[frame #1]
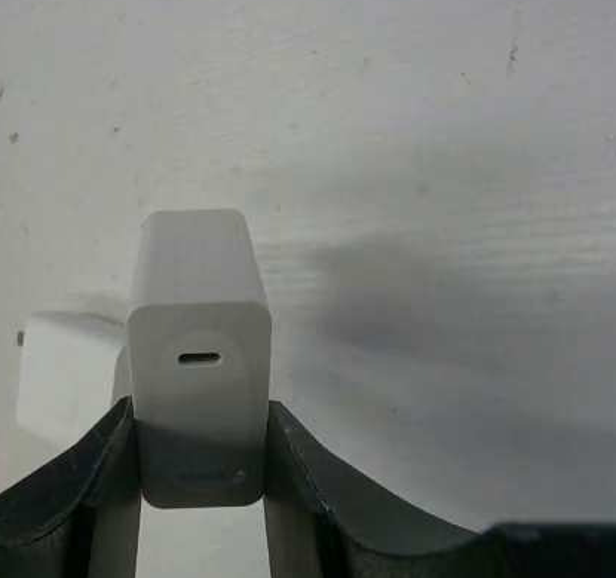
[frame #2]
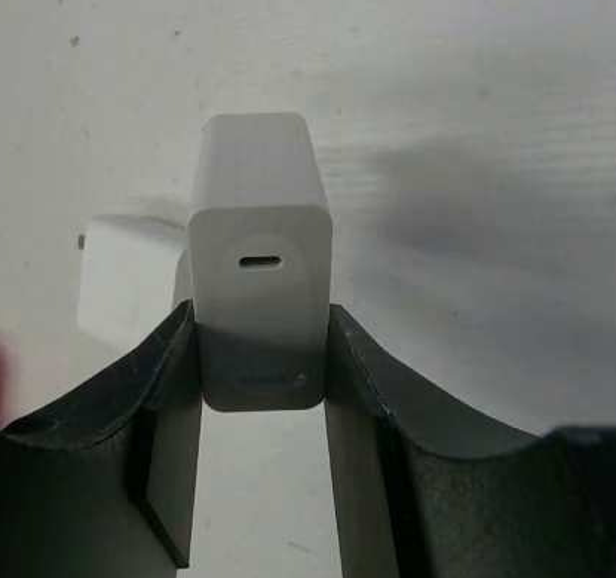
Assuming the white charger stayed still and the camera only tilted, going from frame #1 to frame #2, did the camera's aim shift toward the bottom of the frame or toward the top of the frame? toward the bottom of the frame
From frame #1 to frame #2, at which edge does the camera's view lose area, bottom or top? top
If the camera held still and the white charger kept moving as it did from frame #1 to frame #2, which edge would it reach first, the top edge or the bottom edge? the top edge
